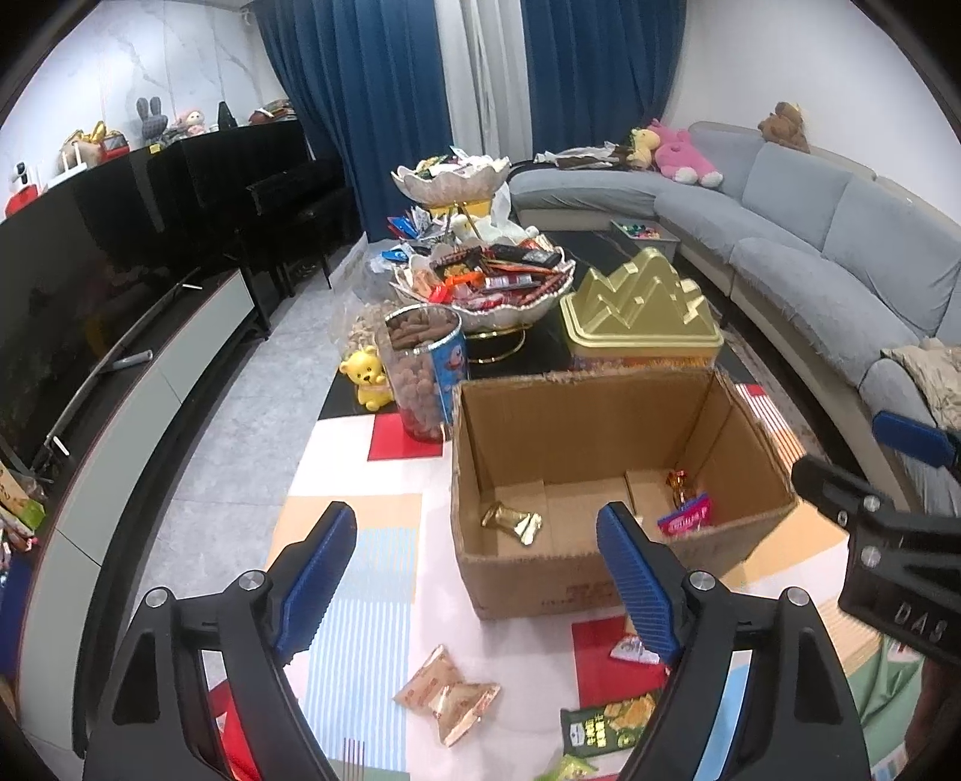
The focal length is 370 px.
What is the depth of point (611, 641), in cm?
26.1
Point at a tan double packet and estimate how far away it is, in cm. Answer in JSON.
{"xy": [438, 692], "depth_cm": 21.7}
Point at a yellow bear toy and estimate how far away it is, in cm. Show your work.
Pixel: (365, 370)
Endpoints: (354, 352), (385, 405)
Apparent size = sqrt((385 - 354)**2 + (405 - 352)**2) = 61 px
Actual size ~ 8.5 cm
Distance from the camera = focal length * actual size / apparent size = 370 * 8.5 / 61 = 51.6 cm
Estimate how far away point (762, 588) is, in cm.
25.8
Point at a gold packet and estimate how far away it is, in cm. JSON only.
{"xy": [518, 524], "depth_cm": 33.9}
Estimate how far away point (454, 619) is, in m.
0.296
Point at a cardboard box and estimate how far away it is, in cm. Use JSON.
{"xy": [555, 446], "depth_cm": 33.8}
